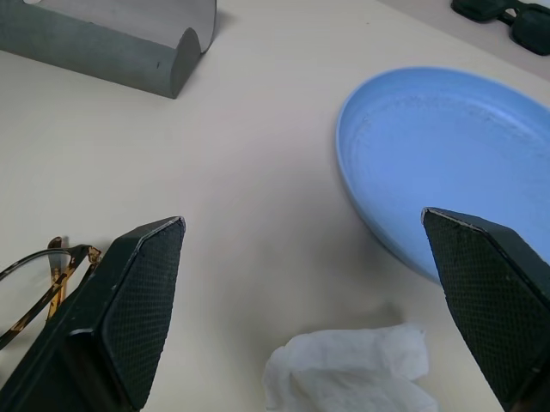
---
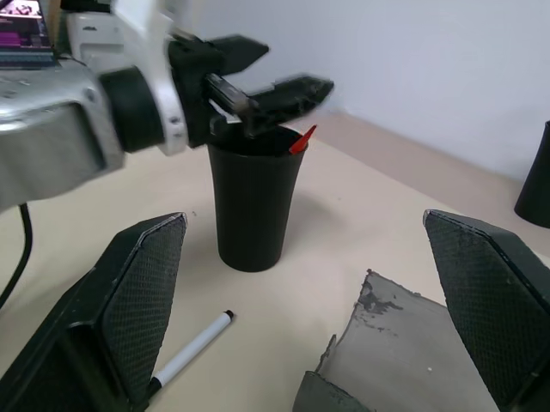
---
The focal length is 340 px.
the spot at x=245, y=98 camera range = 18.4 centimeters
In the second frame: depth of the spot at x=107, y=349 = 5.9 centimeters
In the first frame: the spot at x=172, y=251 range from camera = 9.0 centimeters
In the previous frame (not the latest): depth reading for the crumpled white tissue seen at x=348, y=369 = 14.0 centimeters
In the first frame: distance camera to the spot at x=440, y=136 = 25.6 centimeters
